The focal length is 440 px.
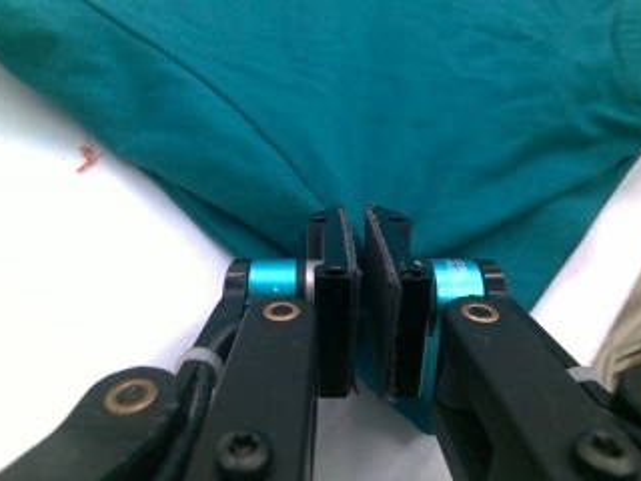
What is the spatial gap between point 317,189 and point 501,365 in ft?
0.22

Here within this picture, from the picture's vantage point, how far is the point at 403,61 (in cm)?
16.1

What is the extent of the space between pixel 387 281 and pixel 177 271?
0.06 meters

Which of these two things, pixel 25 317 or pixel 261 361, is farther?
pixel 25 317

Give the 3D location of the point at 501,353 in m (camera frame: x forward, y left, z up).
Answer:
(0.064, -0.027, -0.017)

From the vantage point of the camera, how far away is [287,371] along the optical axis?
0.06 metres

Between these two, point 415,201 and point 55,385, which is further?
point 415,201

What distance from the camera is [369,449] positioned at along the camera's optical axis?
0.327 feet

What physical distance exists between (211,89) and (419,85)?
2.82 inches

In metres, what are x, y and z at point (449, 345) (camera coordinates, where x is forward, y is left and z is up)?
(0.072, -0.021, -0.017)

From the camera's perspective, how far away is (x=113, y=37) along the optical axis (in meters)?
0.13

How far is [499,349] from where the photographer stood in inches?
2.55

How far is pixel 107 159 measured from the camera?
130 millimetres

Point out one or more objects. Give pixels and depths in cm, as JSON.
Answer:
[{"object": "shirt", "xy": [393, 103], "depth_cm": 14.5}]

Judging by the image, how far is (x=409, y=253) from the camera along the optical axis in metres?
0.08

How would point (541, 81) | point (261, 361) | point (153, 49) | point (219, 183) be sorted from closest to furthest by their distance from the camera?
point (261, 361)
point (219, 183)
point (153, 49)
point (541, 81)

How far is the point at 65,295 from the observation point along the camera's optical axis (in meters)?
0.11
